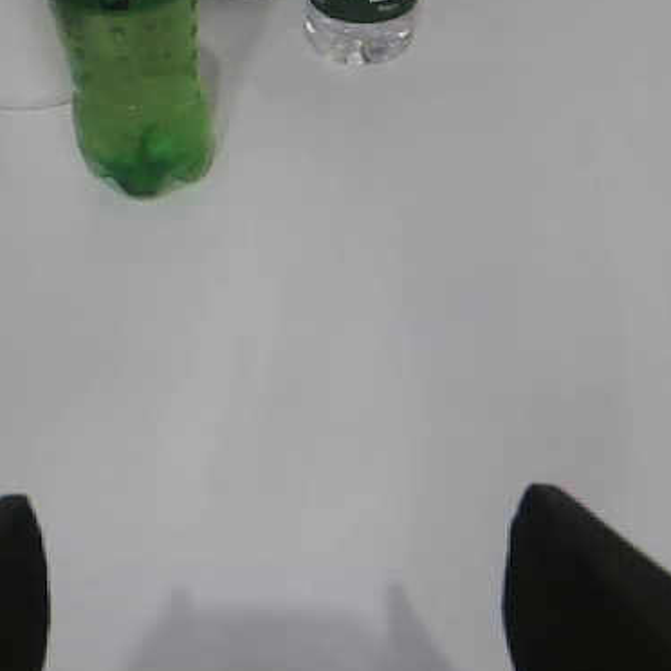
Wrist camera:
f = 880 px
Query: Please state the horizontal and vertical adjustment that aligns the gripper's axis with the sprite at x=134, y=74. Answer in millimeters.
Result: 48 millimeters to the left and 39 millimeters up.
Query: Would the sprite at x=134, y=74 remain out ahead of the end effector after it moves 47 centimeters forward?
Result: nope
